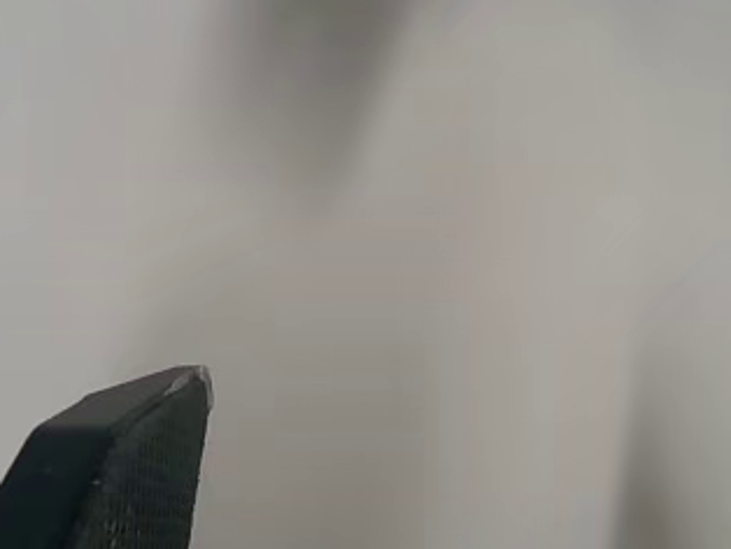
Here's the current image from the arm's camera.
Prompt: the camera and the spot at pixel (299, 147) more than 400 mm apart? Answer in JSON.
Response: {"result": false}

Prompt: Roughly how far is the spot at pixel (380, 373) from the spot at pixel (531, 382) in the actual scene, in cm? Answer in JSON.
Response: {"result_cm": 2}

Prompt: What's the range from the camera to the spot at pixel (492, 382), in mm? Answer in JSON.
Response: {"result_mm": 141}

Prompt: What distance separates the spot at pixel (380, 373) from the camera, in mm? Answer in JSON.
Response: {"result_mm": 141}

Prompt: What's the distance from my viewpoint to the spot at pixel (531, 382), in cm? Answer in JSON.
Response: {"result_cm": 14}

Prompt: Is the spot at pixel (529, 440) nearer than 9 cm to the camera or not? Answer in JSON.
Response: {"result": false}

